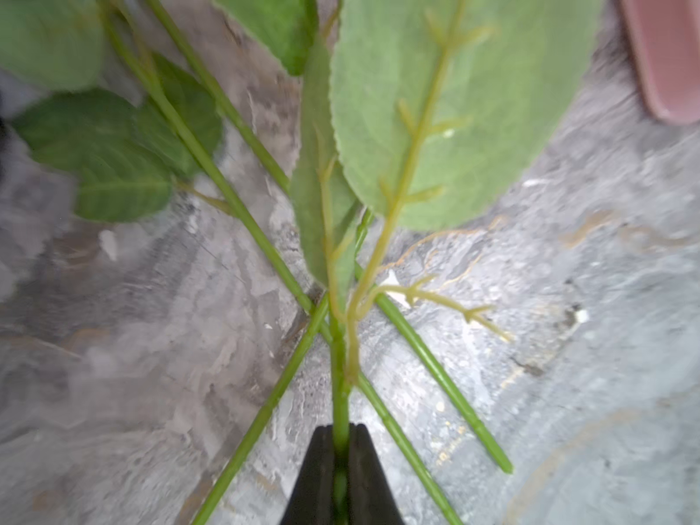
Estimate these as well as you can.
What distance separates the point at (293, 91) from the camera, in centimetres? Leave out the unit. 13.3
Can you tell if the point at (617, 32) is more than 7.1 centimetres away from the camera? yes
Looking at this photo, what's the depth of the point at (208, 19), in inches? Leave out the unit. 5.1
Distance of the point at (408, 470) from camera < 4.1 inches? no
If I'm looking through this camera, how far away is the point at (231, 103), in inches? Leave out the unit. 5.1
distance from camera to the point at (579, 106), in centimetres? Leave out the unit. 14.5
